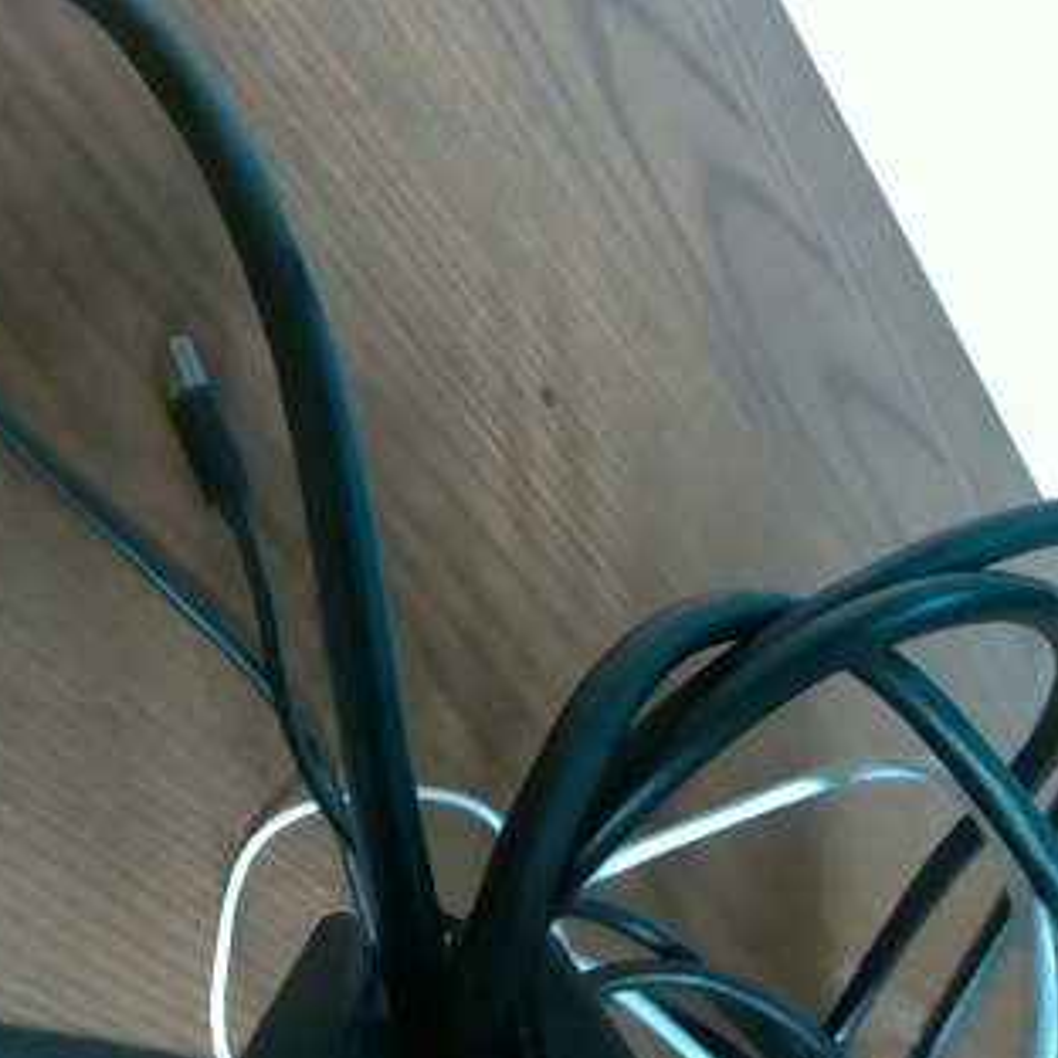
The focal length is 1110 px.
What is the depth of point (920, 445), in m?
0.533
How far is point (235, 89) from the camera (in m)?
0.287
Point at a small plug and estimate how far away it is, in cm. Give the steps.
Pixel: (191, 405)
Edge pixels: (169, 346), (235, 510)
Apparent size = sqrt((235 - 169)^2 + (510 - 346)^2) = 177 px
True size ≈ 4.3 cm
Depth = focal length * true size / apparent size = 1110 * 4.3 / 177 = 27.0 cm
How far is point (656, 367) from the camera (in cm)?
39.8
